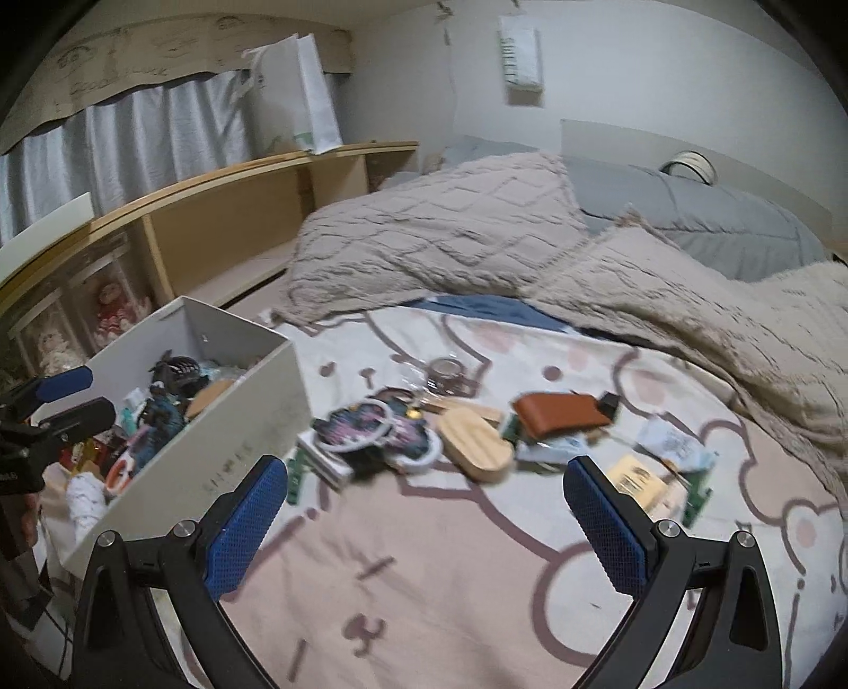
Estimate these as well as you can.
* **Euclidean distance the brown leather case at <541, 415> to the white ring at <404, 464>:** 0.134 m
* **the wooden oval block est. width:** 0.049 m
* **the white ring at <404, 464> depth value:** 0.296 m
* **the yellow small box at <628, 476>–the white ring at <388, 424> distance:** 0.225 m
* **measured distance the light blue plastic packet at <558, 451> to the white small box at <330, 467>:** 0.207 m
